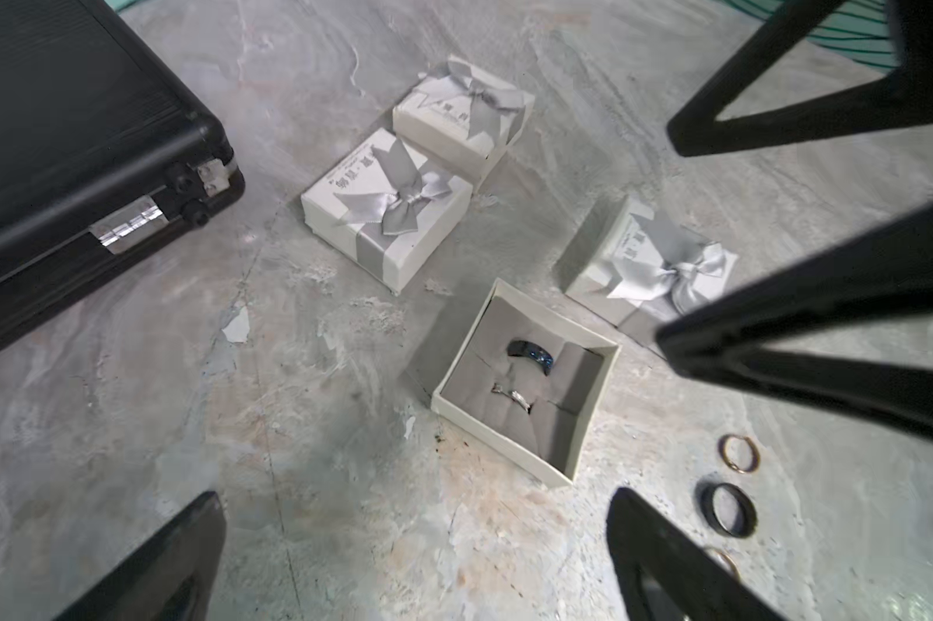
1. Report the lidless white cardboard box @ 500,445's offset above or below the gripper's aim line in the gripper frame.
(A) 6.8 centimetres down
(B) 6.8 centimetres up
A
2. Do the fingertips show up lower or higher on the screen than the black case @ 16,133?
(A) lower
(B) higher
A
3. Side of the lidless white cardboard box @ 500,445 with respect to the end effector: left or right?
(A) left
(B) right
B
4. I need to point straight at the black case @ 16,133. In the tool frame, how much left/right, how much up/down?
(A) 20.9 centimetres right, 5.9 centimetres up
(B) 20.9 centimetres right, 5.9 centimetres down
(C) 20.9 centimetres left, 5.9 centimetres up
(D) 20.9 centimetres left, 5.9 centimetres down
C
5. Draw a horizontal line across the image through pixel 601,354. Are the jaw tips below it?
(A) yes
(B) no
A
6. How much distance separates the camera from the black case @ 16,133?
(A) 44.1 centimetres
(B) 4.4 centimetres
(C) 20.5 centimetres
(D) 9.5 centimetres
C
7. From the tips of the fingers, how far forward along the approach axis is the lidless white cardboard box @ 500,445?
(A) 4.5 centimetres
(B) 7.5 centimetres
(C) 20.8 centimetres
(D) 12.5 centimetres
B
